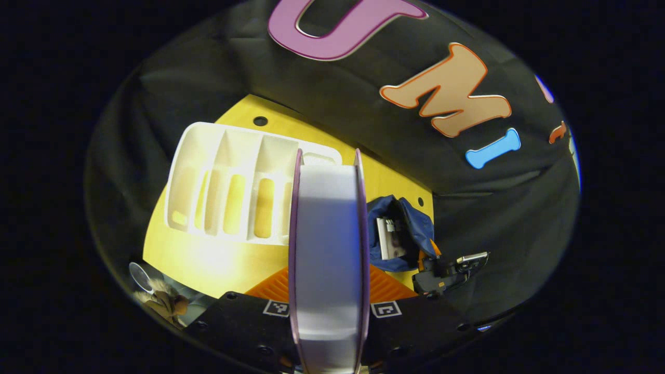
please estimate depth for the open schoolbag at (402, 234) 529 mm
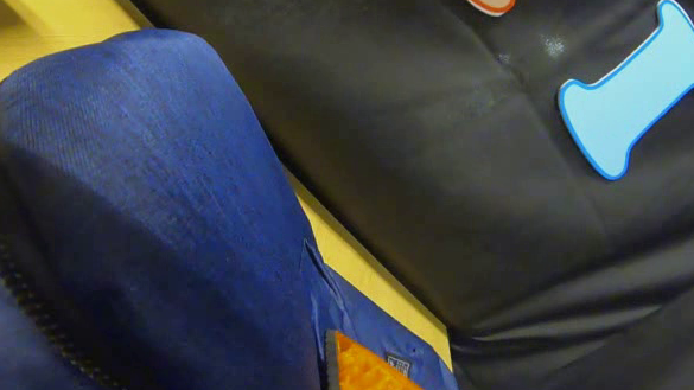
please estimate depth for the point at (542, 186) 444 mm
